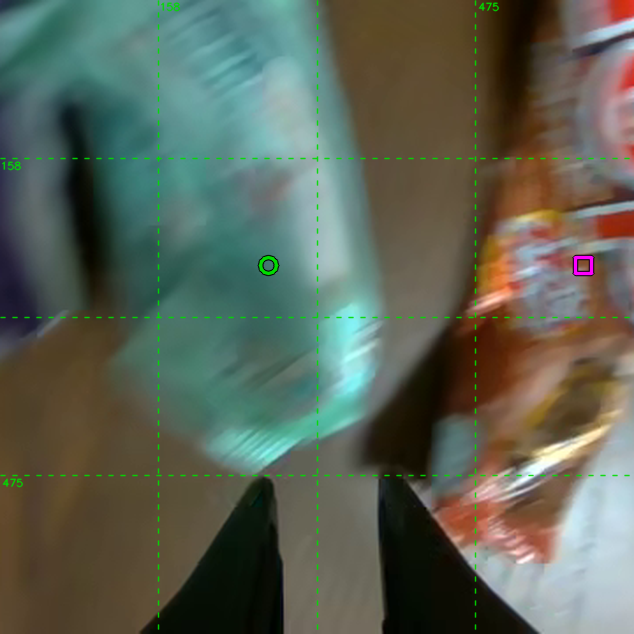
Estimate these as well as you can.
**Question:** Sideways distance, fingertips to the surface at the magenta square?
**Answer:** 6.6 cm to the right

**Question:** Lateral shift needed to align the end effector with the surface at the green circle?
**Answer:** 0.9 cm to the left

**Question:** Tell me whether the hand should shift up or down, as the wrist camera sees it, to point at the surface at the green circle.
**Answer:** up

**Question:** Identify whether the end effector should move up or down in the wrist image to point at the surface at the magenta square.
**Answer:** up

